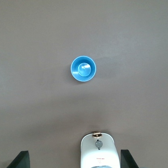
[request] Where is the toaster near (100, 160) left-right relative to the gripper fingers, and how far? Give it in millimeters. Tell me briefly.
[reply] Around 63 millimeters to the right.
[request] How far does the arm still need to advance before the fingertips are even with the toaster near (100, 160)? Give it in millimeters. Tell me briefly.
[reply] Something like 315 millimeters.
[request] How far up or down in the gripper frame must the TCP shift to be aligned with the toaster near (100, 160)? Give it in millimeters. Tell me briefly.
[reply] That's 184 millimeters down, gripper frame.
